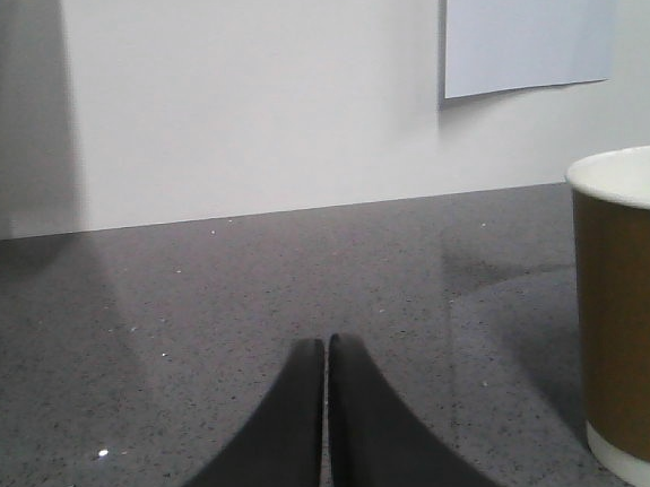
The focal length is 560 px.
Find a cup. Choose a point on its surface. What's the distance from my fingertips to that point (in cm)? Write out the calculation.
Where the fingertips would meet: pixel (324, 367), depth ≈ 12.0 cm
Cup: pixel (630, 349), depth ≈ 21.6 cm
Ahead = object depth - fingertip depth = 21.6 - 12.0 = 9.6 cm
Right of the fingertips ≈ 11.7 cm
Down from the fingertips ≈ 1.7 cm
Total distance = sqrt(ahead^2 + right^2 + down^2) = sqrt(9.6^2 + 11.7^2 + 1.7^2) = 15.2 cm
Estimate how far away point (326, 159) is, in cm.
63.1
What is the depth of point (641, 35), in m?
0.604
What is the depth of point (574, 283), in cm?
39.3
